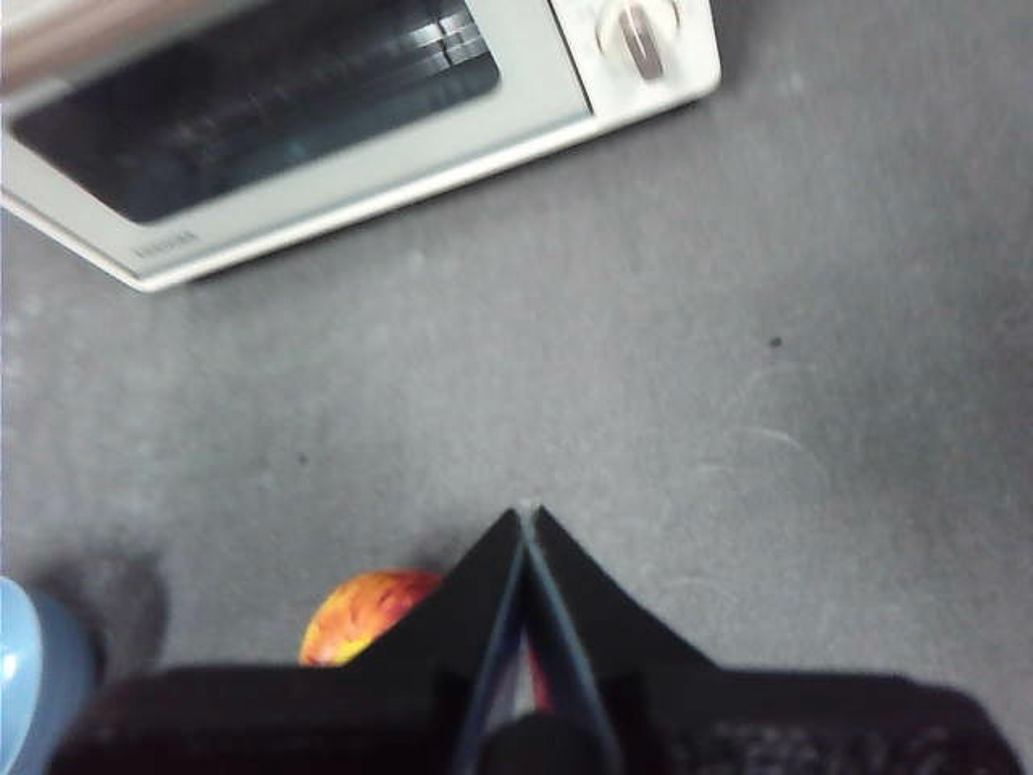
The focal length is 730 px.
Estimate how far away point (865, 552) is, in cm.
28.2
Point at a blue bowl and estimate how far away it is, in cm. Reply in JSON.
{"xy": [49, 669], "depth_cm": 32.8}
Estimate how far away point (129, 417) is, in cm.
44.5
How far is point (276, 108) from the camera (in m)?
0.339
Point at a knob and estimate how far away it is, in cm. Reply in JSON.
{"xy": [636, 28], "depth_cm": 31.8}
